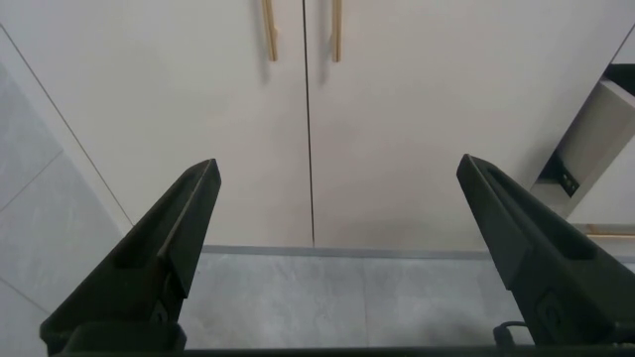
Let me know whether the floor at (298, 297) is farther from the camera than 52 inches. Answer yes or no.
no
Does point (311, 57) or point (439, 340) sit farther from the camera?
point (439, 340)
12 inches — is point (408, 260) closer than that to the camera? Answer yes or no.
no
What distance separates point (249, 301) from the camera?
27 inches
From the camera, how far is point (509, 96)?
16 inches
How far from the camera would you say point (527, 174) is?
20 inches
Point (556, 175): more than 45 inches from the lens or not? Answer yes or no.
no
